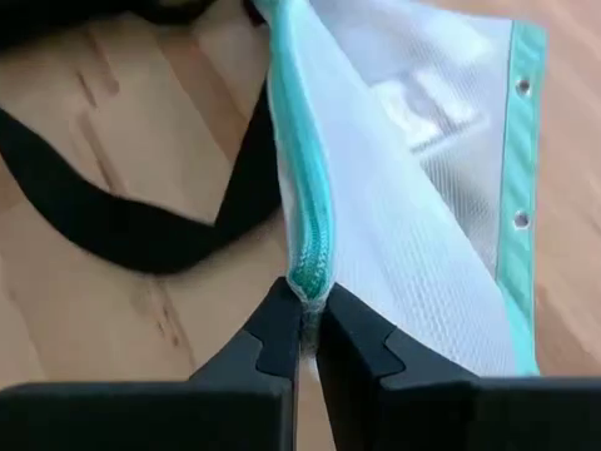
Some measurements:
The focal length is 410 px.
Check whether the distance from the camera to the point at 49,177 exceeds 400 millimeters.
no
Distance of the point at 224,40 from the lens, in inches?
13.1 inches
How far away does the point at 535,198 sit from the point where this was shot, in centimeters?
29.4 centimeters
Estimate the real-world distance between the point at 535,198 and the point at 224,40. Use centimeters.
26.6 centimeters
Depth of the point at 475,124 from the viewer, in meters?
0.290 meters
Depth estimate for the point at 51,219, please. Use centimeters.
25.9 centimeters
